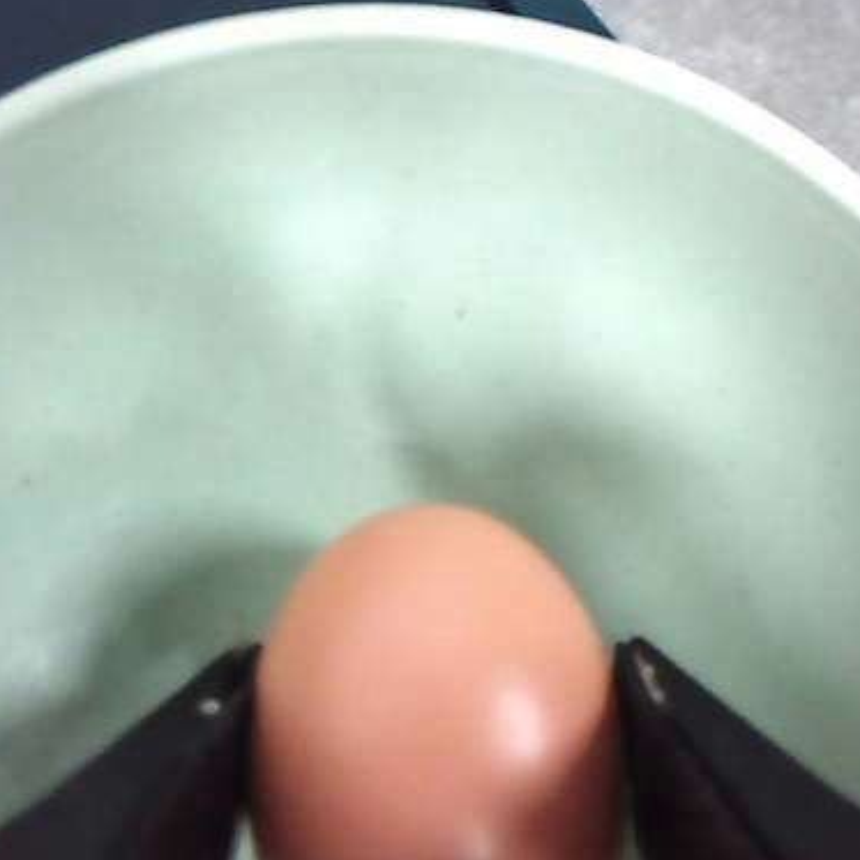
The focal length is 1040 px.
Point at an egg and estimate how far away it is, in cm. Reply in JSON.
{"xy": [441, 782], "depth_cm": 9.7}
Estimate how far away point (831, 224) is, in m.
0.104
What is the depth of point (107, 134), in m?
0.101
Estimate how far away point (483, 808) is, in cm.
9.7
